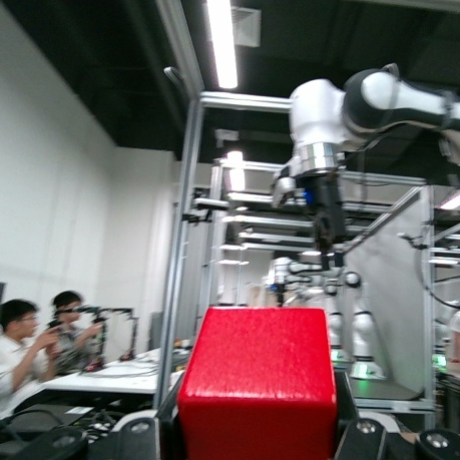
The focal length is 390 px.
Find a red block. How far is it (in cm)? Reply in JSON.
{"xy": [257, 396], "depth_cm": 11.5}
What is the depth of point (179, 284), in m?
1.343
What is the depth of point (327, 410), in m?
0.114
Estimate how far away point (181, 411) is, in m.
0.115
